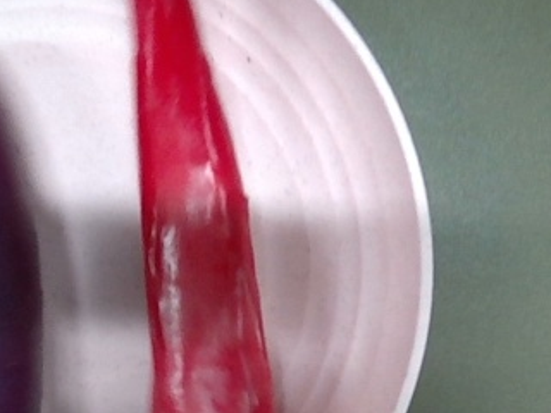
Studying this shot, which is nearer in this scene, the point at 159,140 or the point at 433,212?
the point at 159,140

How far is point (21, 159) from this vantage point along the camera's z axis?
179 mm

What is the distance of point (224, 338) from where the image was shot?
0.154 m

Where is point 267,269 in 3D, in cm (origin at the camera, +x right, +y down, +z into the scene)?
(-0.2, 1.7, 18.3)

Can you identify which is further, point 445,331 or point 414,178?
point 445,331

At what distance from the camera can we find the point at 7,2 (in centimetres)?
17.7

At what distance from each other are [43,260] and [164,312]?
1.86 inches

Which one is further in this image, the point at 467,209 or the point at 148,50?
the point at 467,209

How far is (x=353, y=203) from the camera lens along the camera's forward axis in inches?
7.01

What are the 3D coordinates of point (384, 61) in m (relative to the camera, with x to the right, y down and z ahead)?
(0.030, -0.040, 0.192)

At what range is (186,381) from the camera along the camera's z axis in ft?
0.497

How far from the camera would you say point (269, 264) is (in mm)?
183

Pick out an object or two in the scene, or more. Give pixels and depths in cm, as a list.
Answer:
- pink plate (343,172): 17.9 cm
- chili (198,258): 15.5 cm

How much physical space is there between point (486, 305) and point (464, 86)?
61 millimetres

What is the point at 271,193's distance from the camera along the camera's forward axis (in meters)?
0.183

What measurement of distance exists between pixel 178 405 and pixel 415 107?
0.342 ft

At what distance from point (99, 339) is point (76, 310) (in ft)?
0.034

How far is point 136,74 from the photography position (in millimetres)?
171
